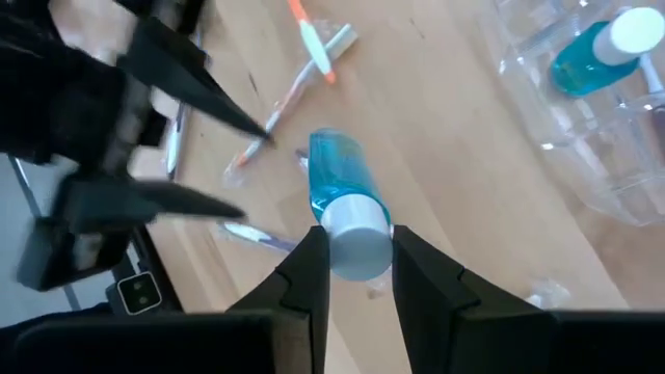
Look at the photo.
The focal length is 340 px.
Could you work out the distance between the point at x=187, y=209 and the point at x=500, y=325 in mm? about 153 millimetres
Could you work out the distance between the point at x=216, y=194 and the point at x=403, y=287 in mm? about 332 millimetres
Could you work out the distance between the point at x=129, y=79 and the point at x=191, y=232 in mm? about 268 millimetres
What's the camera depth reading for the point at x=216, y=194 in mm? about 384 millimetres
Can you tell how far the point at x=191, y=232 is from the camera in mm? about 402 millimetres
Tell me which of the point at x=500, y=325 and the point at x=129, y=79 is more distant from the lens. the point at x=129, y=79
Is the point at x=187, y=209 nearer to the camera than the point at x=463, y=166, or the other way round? the point at x=187, y=209
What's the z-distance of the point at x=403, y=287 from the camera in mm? about 88 millimetres
